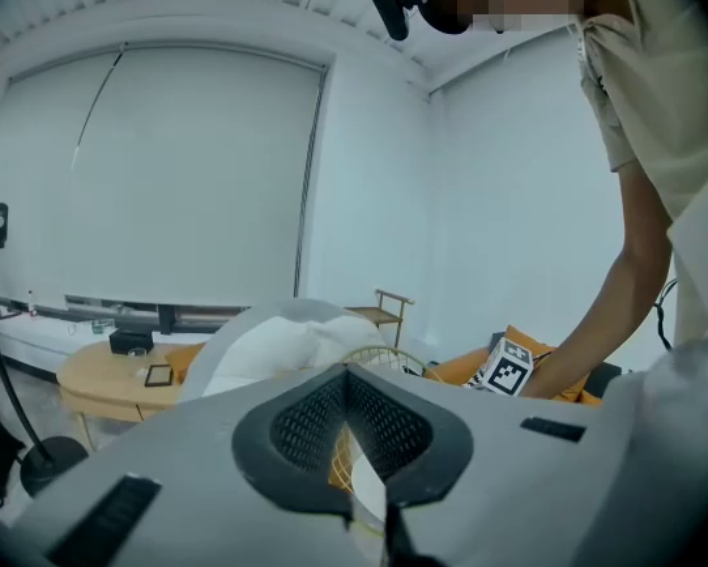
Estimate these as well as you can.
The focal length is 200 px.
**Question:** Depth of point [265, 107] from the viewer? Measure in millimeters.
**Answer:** 972 mm

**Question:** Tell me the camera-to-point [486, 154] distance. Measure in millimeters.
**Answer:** 1112 mm

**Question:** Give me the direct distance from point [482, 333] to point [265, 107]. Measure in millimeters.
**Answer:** 2190 mm

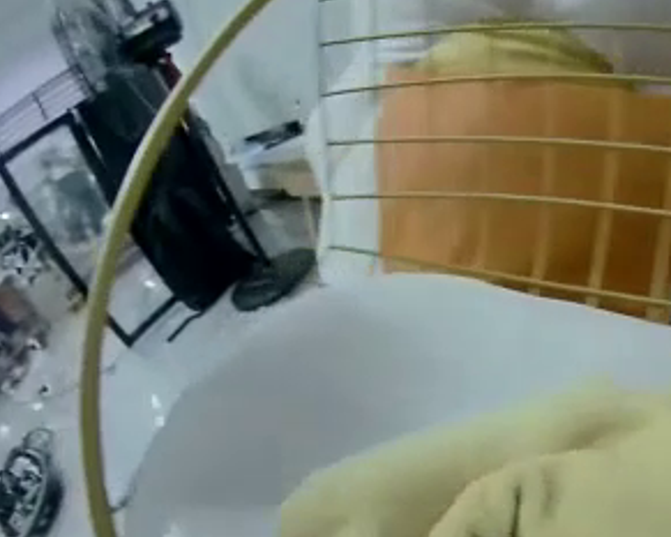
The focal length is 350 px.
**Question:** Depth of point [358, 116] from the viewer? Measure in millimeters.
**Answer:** 540 mm

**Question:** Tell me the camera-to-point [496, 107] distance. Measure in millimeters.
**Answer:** 339 mm

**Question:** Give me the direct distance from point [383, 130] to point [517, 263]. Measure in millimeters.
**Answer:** 259 mm

